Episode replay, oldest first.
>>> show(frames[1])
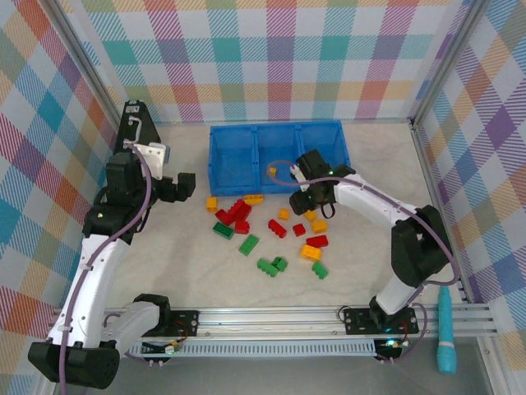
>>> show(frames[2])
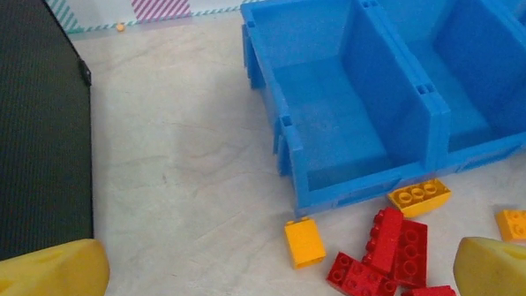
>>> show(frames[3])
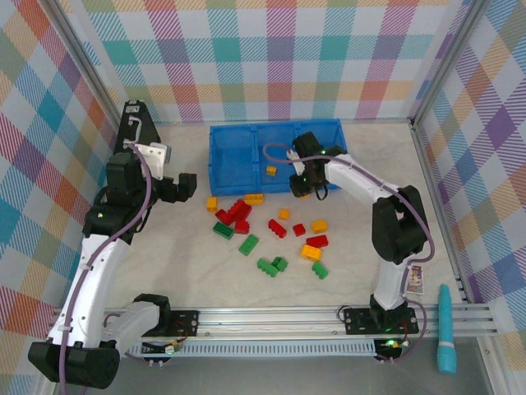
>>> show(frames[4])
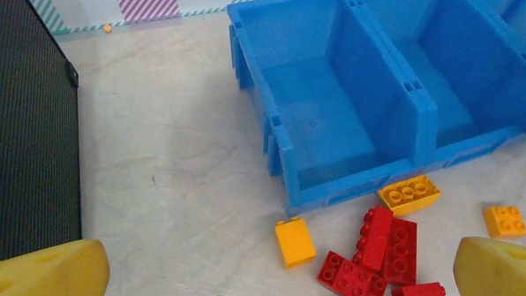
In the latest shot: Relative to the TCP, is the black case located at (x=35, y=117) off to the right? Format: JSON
{"estimate": false}

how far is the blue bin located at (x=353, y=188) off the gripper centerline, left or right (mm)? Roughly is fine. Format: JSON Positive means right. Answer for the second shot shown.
{"right_mm": 76}

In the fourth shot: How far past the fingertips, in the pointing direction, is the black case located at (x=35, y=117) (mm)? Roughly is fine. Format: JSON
{"estimate_mm": 215}

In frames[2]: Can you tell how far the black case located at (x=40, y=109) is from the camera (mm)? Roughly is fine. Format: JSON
{"estimate_mm": 295}

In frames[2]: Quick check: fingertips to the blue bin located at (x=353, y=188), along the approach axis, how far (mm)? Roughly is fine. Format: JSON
{"estimate_mm": 218}

